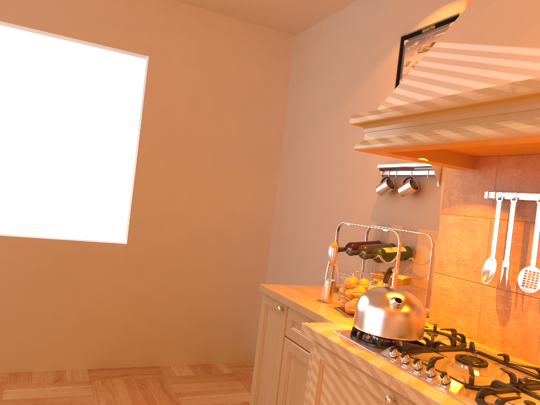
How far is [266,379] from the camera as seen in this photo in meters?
2.38

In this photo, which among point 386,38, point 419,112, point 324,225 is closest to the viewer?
point 419,112

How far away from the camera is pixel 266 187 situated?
381 centimetres

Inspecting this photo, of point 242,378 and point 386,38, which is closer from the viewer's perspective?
point 386,38

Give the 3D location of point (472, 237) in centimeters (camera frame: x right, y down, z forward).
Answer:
(81, 14, 186)

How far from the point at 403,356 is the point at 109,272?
2469mm

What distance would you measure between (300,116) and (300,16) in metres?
0.73

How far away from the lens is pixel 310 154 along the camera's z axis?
11.2 ft

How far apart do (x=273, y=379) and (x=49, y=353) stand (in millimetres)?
1757

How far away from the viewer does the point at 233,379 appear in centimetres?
342

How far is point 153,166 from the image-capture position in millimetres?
3413

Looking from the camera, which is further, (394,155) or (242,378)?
(242,378)

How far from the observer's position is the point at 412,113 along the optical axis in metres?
1.45

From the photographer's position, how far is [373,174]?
8.92 ft

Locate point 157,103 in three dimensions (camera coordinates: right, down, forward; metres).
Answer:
(-0.82, -0.72, 3.40)

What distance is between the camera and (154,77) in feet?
11.1

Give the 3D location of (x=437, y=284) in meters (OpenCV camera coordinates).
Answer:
(0.72, 0.35, 2.00)

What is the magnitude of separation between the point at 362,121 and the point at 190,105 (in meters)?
2.10

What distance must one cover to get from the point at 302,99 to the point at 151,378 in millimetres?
2319

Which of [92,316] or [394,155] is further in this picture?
[92,316]

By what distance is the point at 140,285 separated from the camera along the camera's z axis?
3.42 meters

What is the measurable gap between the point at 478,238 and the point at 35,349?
286cm

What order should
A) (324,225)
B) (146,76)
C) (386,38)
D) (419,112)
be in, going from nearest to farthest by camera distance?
(419,112) → (386,38) → (324,225) → (146,76)
